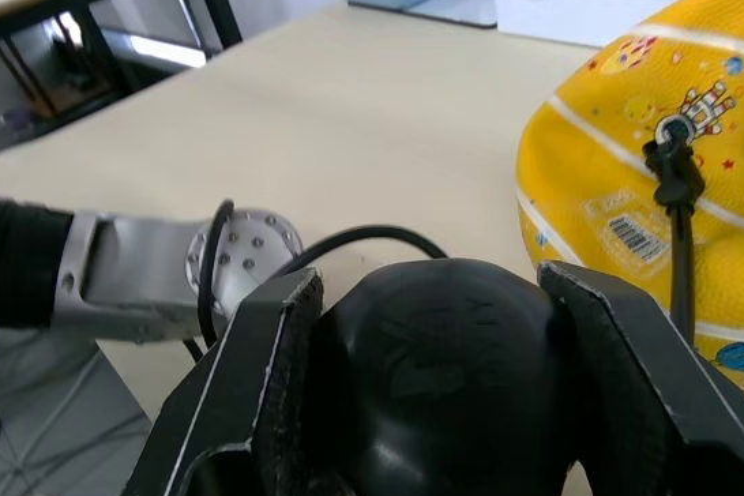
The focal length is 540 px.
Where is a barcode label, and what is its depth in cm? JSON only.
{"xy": [628, 232], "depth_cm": 24.6}
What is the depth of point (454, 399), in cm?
7.2
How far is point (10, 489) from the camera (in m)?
1.094
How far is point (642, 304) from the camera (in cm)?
7.4
